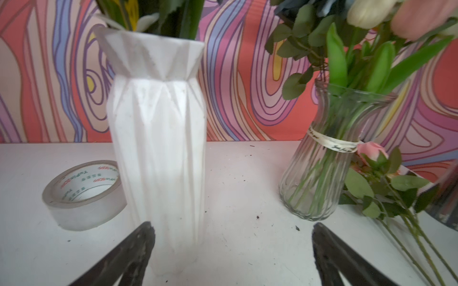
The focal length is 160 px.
Give three numbers, x, y, z, in centimeters: the position of the bud relative to the camera, with axes x right, y down, z forward.
(31.9, 2.2, 36.0)
camera frame is x right, y down, z forward. where is the white vase, in centimeters?
(-5.1, 0.5, 11.4)
